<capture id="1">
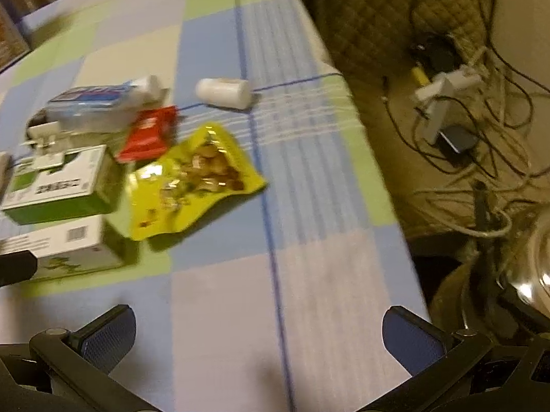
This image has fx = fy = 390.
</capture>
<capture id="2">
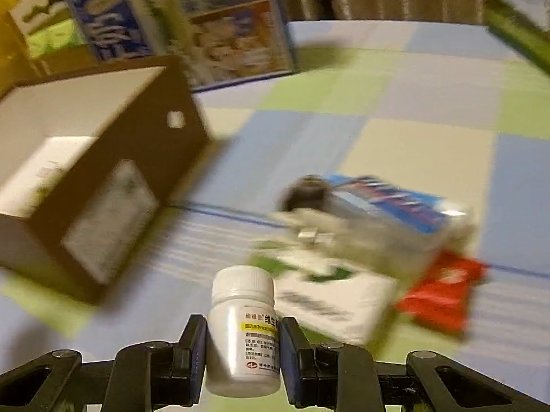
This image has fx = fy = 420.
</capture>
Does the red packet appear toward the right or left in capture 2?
right
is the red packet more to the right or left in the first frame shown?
left
